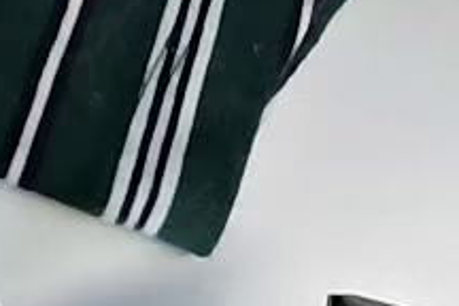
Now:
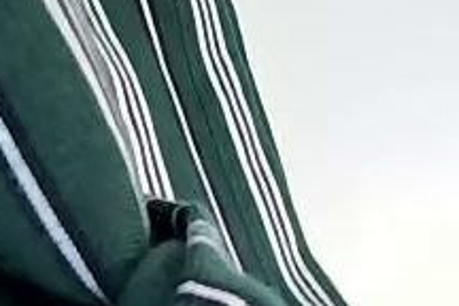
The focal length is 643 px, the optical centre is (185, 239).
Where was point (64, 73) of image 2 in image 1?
moved
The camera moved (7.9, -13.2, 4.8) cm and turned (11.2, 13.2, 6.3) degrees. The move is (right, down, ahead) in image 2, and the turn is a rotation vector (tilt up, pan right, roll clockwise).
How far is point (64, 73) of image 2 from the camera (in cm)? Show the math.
Match in image 1: it moved, so can't triangulate
Estimated depth: about 10.1 cm
